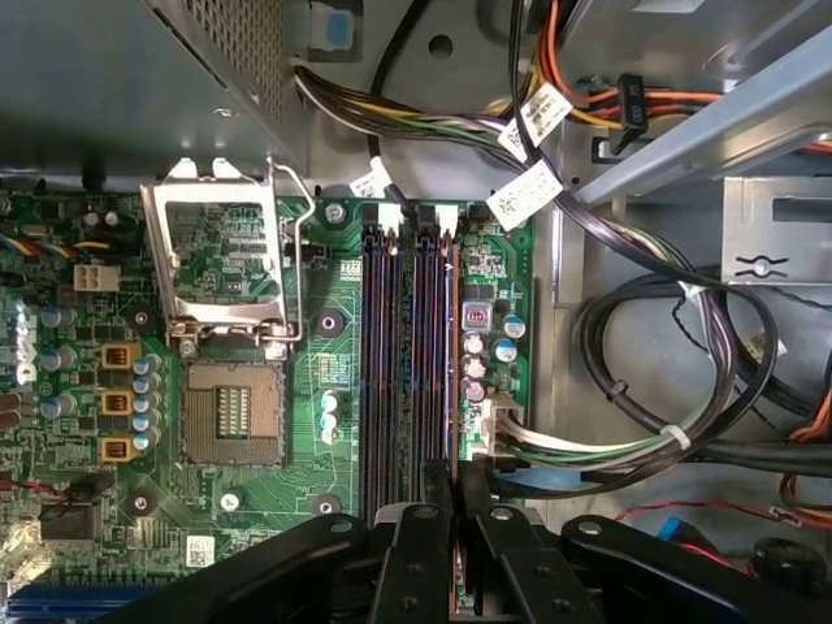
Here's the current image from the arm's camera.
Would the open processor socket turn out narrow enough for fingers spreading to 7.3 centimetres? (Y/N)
Y
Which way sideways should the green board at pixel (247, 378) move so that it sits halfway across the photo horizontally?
right
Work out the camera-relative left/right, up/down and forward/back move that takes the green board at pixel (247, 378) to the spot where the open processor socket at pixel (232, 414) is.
0.7 centimetres to the left; 1.4 centimetres down; 0.1 centimetres forward
